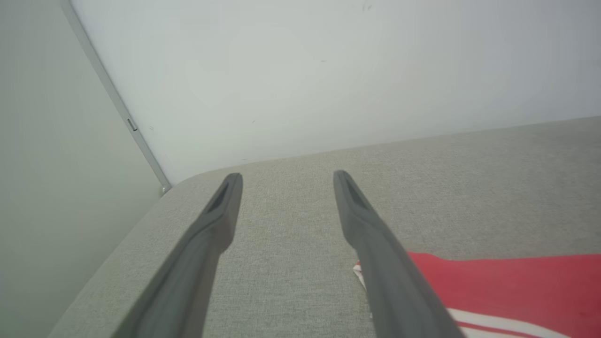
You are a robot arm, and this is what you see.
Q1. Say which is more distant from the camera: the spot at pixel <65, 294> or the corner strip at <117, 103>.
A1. The corner strip at <117, 103>.

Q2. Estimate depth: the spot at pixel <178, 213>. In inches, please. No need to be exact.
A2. 16 in.

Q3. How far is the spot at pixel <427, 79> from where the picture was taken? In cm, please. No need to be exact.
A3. 55 cm.

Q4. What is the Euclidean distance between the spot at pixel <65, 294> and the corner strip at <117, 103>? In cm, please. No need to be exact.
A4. 47 cm.

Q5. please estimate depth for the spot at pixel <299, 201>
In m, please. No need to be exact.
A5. 0.34 m.

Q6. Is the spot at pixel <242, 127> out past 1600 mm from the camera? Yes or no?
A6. No.

